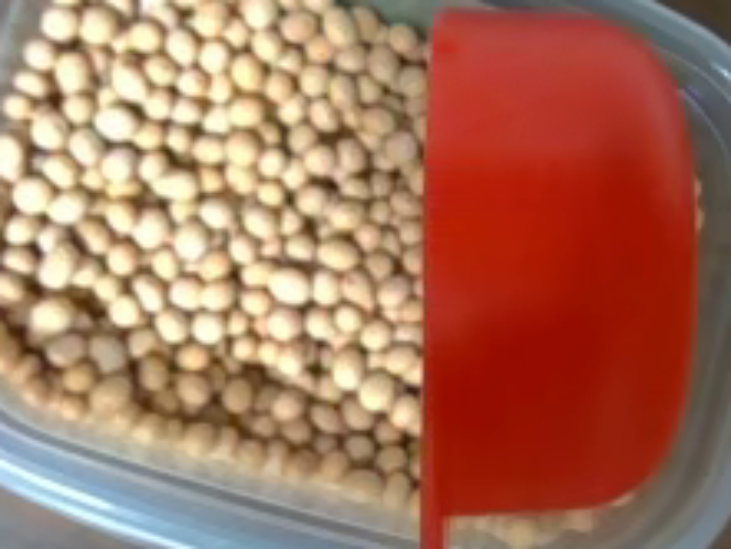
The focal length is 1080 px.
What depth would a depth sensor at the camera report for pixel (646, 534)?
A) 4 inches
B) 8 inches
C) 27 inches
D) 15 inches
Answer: B
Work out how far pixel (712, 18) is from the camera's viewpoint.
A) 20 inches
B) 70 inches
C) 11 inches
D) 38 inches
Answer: C
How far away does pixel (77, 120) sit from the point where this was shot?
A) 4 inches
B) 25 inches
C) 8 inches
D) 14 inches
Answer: C
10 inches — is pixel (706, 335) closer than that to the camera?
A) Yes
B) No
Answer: A
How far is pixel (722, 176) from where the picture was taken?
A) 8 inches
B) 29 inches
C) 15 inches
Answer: A
